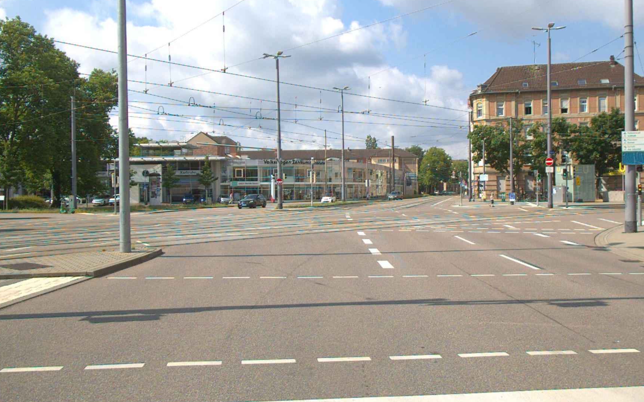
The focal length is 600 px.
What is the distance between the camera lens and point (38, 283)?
10474 mm

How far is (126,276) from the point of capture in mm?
11483

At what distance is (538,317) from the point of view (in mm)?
7739

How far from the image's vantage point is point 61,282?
10420 millimetres

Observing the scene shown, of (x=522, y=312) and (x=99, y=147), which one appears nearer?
(x=522, y=312)

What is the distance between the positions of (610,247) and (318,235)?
378 inches

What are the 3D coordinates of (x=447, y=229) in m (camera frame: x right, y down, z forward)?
(5.14, 1.13, 24.55)

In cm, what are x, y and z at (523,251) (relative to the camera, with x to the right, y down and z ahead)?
(569, 135, 1684)

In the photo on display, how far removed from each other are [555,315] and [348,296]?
10.4 feet

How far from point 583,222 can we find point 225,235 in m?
17.9

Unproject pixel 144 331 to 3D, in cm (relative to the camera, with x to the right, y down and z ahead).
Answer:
(-200, 141, 688)

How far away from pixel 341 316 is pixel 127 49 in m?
9.74

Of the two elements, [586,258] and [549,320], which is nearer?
[549,320]

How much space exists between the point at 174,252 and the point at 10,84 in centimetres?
5558

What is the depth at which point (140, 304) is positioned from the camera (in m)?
8.55

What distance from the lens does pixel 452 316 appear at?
7767mm

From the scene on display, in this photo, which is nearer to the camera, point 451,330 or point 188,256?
point 451,330

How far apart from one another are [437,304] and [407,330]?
179cm

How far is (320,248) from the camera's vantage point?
57.1 ft

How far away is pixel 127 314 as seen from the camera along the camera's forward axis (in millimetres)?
7899

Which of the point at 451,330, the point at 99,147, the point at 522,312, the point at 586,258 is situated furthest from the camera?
the point at 99,147

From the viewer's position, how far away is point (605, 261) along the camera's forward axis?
14674 millimetres

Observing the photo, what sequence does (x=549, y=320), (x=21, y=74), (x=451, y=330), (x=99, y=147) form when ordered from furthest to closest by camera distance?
(x=99, y=147) > (x=21, y=74) > (x=549, y=320) > (x=451, y=330)
